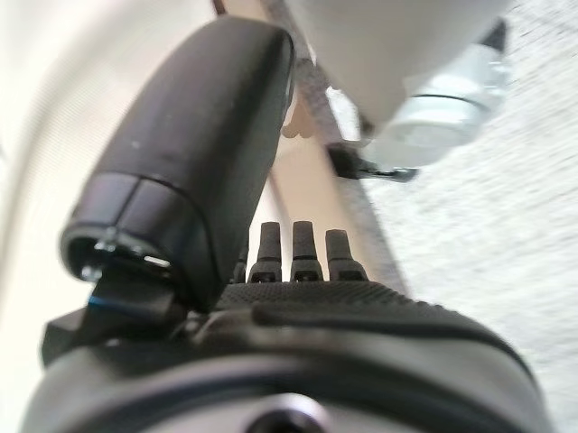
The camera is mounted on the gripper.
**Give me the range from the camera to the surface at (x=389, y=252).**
Somewhere near 55.4 centimetres.

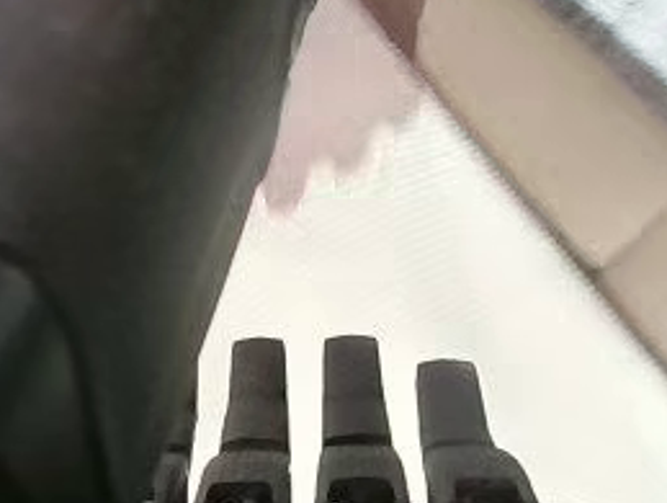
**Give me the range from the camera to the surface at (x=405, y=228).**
Somewhere near 38.0 centimetres.

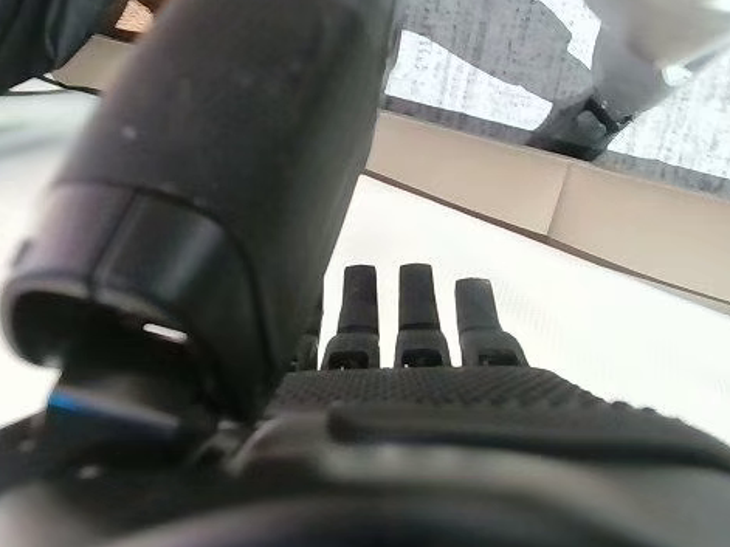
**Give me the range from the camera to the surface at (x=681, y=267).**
Somewhere near 36.2 centimetres.

